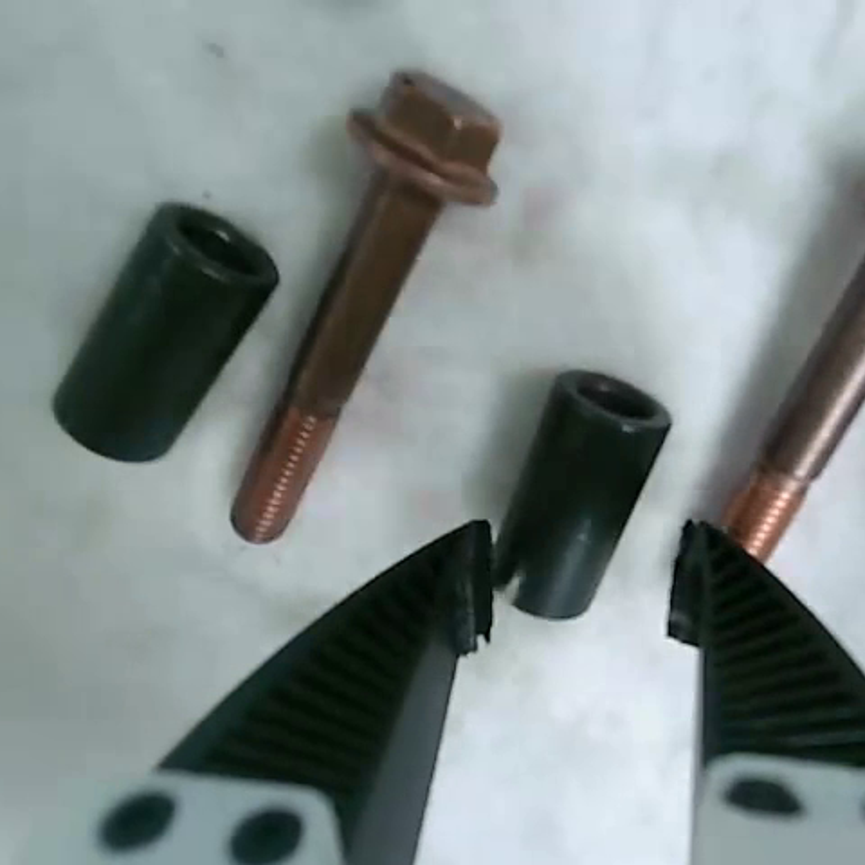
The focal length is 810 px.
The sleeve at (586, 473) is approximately 18 millimetres in width.
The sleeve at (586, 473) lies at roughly 117 millimetres from the camera.
